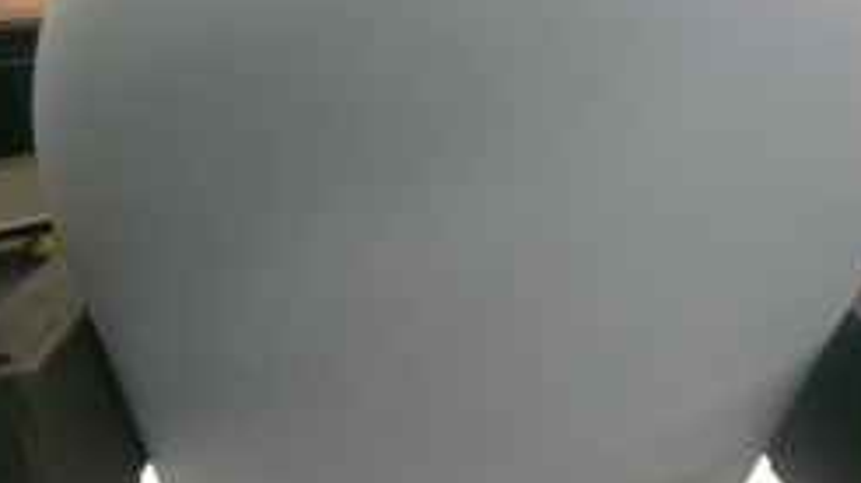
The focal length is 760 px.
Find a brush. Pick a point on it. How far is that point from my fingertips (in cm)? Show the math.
Where the fingertips would meet: at (450, 293), depth ≈ 10.8 cm
Brush: at (481, 257), depth ≈ 6.1 cm
Forward = object depth − fingertip depth = 6.1 − 10.8 = -4.7 cm
Right of the fingertips ≈ 0.0 cm
Down from the fingertips ≈ -0.1 cm
Distance = √(forward² + right² + down²) = √((-4.7)² + 0.0² + (-0.1)²) = 4.7 cm
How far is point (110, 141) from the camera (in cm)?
6.3
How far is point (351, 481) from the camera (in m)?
0.075
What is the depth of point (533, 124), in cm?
5.6
